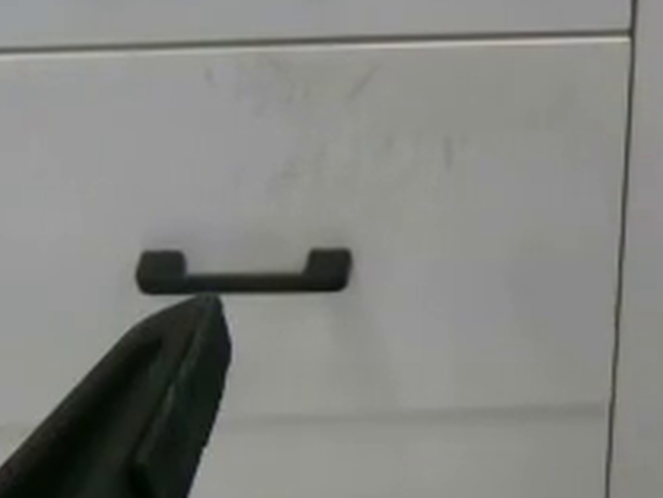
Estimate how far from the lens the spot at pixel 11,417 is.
0.624 m
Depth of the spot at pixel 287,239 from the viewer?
0.533 m
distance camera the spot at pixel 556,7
0.450 m
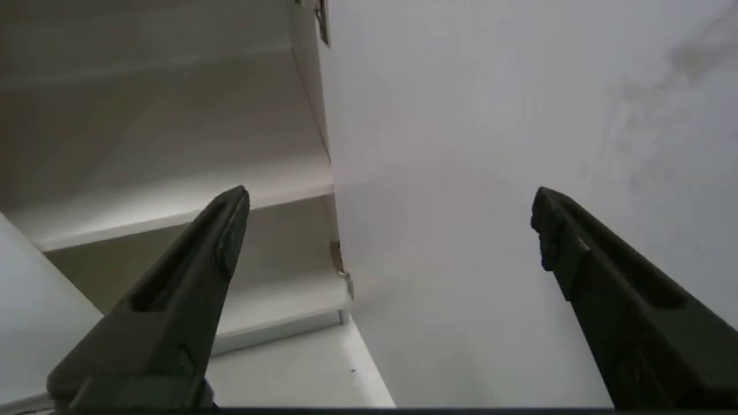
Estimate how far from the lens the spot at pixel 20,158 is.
0.537 m
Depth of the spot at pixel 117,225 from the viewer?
0.450 m
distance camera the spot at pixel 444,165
0.209 m
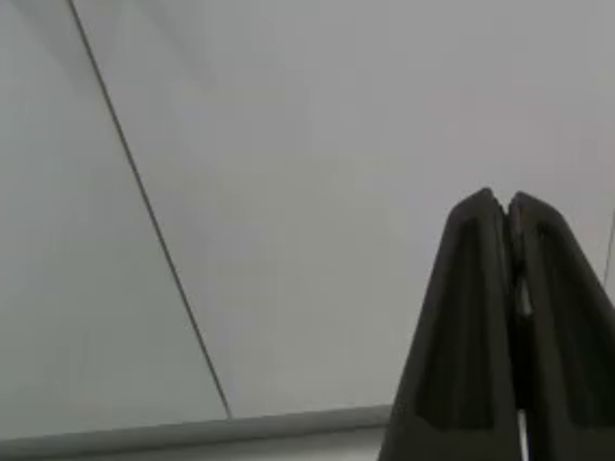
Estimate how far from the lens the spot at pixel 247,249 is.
0.622 m
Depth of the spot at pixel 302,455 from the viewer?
0.826 m
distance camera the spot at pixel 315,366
0.714 m
